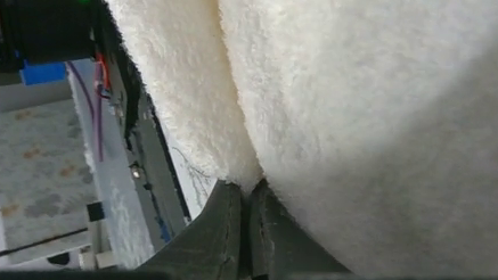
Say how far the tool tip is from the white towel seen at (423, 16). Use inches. about 3.2 in
